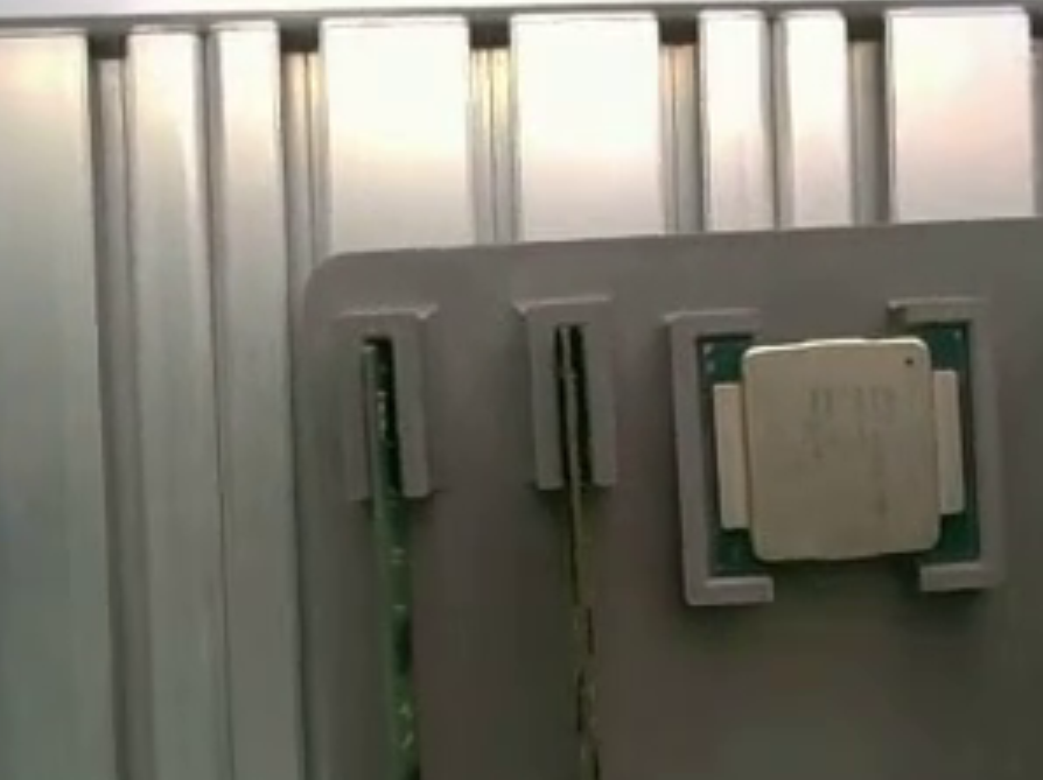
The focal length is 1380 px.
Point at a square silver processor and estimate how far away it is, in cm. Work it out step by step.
Location: (838, 410)
Opposite edges: (834, 340), (844, 556)
Size in the image = sqrt((844 - 834)^2 + (556 - 340)^2) = 216 px
Physical size: about 4.3 cm
Depth = focal length * physical size / size in the image = 1380 * 4.3 / 216 = 27.5 cm
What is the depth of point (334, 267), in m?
0.283
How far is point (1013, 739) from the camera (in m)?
0.289
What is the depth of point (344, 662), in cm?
28.7
